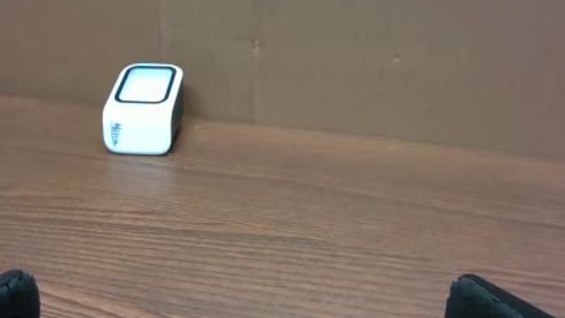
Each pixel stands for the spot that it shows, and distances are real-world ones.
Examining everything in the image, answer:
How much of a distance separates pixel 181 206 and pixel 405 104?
0.342 m

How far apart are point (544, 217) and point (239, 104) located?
0.411 m

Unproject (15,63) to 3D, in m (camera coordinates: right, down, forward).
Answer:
(-0.469, -0.166, 0.703)

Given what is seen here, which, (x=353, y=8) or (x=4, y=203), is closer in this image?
(x=4, y=203)

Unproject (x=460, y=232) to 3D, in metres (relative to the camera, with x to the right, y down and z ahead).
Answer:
(0.174, 0.072, 0.442)

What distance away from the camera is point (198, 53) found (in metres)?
0.629

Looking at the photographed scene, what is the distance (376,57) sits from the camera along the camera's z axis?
585 millimetres

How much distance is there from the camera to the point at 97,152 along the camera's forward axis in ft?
1.802

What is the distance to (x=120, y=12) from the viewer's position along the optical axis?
62.2cm

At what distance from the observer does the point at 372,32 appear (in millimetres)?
570

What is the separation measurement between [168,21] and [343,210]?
1.245ft

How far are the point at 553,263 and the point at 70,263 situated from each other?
16.99 inches

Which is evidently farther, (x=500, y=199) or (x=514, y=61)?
(x=514, y=61)

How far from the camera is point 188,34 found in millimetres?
619

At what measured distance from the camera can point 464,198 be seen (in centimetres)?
50.0

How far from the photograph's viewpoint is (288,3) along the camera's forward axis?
1.878ft

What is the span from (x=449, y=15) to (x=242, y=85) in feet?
0.964

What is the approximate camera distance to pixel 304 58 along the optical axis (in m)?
0.604

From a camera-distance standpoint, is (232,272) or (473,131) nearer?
(232,272)

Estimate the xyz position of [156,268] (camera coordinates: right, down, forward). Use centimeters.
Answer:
(-11.0, 9.5, 36.8)

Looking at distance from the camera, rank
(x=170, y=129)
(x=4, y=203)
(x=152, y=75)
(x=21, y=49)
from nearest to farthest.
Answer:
(x=4, y=203) → (x=170, y=129) → (x=152, y=75) → (x=21, y=49)

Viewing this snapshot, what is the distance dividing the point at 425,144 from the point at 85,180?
1.489ft

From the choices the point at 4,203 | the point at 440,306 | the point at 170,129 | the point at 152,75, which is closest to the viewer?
the point at 440,306
